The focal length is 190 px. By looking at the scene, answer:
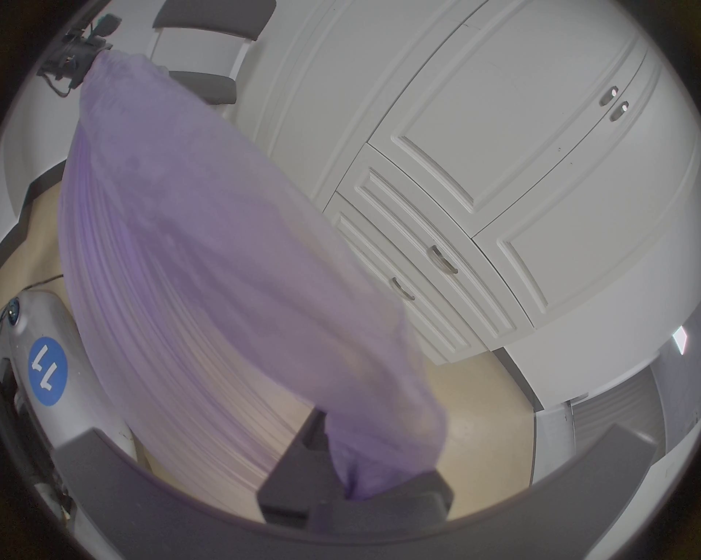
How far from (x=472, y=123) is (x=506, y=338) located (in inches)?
25.99

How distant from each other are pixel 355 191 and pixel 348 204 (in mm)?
52

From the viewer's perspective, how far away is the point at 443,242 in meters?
0.502

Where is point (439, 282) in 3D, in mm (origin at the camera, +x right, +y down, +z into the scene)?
(283, 6, 570)

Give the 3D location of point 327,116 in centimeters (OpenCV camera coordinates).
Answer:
(-6.8, -48.9, 45.3)

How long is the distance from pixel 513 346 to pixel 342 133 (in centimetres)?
166.6

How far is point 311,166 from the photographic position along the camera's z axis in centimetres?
56.9

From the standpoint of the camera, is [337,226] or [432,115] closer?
[432,115]

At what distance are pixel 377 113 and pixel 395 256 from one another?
0.425 m

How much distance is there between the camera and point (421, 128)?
376 millimetres

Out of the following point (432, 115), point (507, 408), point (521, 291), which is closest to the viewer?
point (432, 115)

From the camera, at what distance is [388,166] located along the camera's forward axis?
0.464m

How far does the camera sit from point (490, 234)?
431 millimetres

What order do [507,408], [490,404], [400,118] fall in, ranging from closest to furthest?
1. [400,118]
2. [490,404]
3. [507,408]

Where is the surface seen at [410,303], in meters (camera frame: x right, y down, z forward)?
(0.220, 0.082, 0.668)

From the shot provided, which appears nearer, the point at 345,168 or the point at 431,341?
the point at 345,168

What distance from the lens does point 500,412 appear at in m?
0.910

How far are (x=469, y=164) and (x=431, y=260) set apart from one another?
0.288m

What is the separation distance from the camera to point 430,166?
42.1 cm

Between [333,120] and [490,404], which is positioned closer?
[333,120]

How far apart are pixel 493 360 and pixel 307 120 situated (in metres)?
1.805

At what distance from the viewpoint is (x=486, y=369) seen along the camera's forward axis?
1.058 metres

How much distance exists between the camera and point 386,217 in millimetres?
546
